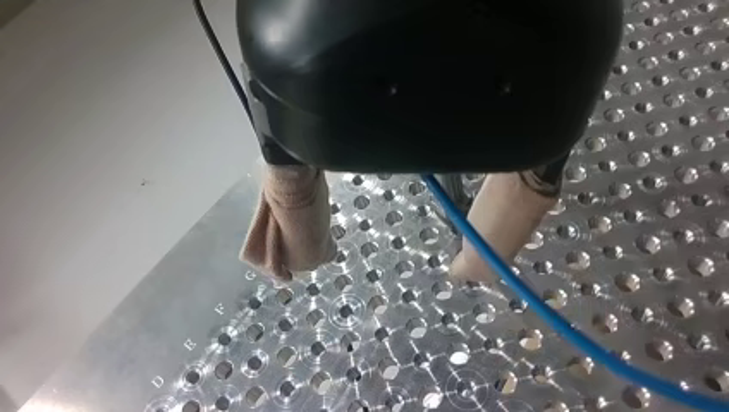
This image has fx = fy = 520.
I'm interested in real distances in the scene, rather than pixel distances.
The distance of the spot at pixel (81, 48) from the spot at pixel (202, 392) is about 182.3 centimeters.
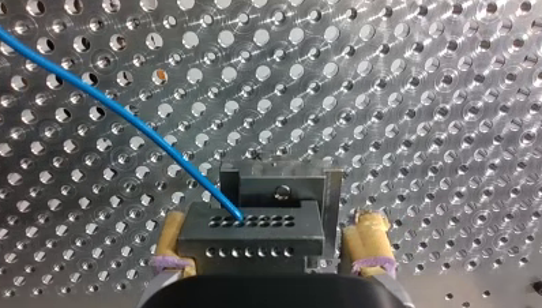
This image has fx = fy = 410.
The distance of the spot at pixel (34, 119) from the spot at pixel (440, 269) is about 30.4 centimeters.
